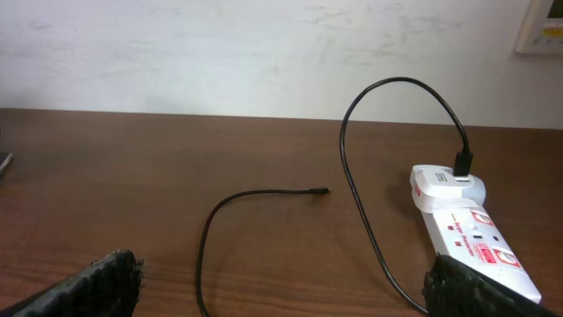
1. Measure how much further back the point at column 290, row 46 is relative to the point at column 299, row 179. Answer in a sentence.
From the viewpoint, the point at column 290, row 46 is farther than the point at column 299, row 179 by approximately 11.6 centimetres.
2. What distance is the point at column 461, row 68 from the camera at? Answer in a sentence.
The camera's distance to the point at column 461, row 68 comes out to 55.2 centimetres.
3. Which of the point at column 359, row 176 and the point at column 241, row 259 is at the front, depth-wise? Answer in a sentence.
Of the point at column 359, row 176 and the point at column 241, row 259, the shallower in depth is the point at column 241, row 259.
4. What's the range from the camera to the point at column 61, row 271? Answer in a sentence.
Looking through the camera, the point at column 61, row 271 is about 30.8 centimetres away.
5. Can you tell how far the point at column 276, row 225 is from the camera? Answer in a sentence.
The range from the camera to the point at column 276, row 225 is 36.5 centimetres.
